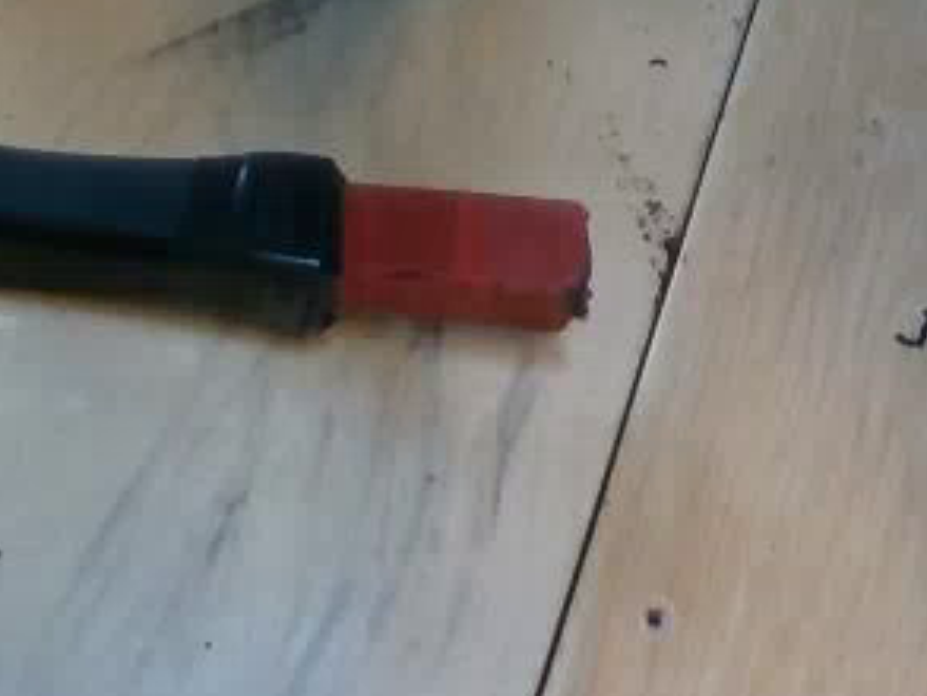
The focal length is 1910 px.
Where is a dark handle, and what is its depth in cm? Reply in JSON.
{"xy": [229, 238], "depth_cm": 34.7}
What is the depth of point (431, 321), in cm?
37.6
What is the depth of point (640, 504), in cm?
36.3
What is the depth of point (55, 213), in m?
0.348
